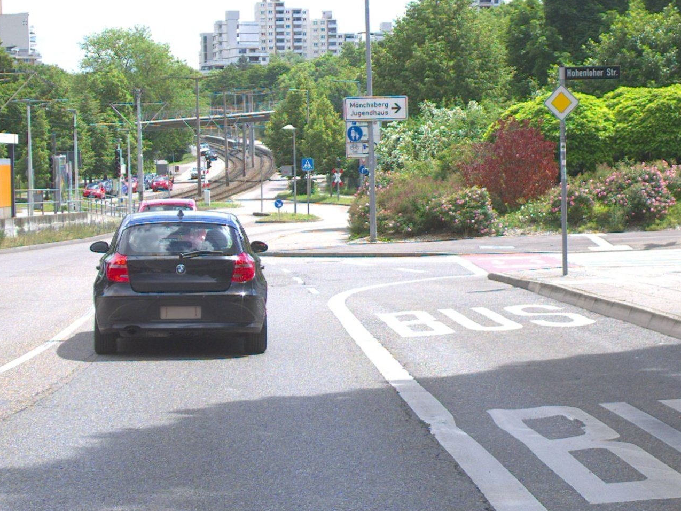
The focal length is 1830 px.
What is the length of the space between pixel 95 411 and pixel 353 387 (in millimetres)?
2588

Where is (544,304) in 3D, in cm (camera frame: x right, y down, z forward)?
(261, 63, 2352)

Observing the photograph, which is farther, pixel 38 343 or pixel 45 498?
pixel 38 343

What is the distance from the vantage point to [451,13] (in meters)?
72.5

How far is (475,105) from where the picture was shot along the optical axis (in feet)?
225

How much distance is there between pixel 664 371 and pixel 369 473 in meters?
5.39

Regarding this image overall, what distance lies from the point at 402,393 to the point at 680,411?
2.60 metres

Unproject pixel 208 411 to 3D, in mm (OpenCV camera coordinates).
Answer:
(-957, 1122, 13246)

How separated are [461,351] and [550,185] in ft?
102

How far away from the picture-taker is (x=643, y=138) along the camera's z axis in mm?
56496

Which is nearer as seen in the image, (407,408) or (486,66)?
(407,408)

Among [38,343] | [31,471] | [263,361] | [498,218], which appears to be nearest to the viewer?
[31,471]

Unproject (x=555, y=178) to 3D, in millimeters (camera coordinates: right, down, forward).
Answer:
(5709, -2017, 48676)

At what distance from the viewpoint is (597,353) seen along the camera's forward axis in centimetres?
1706

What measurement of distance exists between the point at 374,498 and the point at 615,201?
38518 millimetres

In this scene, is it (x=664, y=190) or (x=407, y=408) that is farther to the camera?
(x=664, y=190)

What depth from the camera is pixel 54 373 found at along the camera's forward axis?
15.9 metres

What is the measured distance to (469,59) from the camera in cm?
7177

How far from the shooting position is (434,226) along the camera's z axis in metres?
46.9

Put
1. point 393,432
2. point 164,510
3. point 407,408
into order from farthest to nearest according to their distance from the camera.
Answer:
point 407,408, point 393,432, point 164,510

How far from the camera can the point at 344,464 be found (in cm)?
1061

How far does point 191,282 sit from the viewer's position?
17.0 m

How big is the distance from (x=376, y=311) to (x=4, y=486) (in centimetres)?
1442
